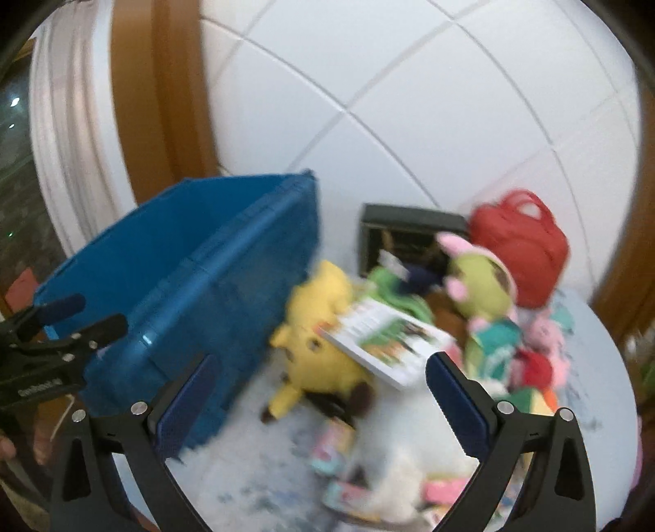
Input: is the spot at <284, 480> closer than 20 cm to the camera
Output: no
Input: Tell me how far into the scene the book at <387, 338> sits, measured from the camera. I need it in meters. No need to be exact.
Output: The depth is 0.31 m.
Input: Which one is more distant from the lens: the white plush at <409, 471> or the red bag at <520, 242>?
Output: The more distant is the red bag.
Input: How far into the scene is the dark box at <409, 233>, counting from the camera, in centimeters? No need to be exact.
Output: 57 cm from the camera.
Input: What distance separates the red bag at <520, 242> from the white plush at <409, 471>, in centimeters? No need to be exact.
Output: They're about 53 cm apart.
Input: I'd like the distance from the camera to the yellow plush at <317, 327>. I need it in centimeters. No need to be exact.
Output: Estimated at 37 cm.
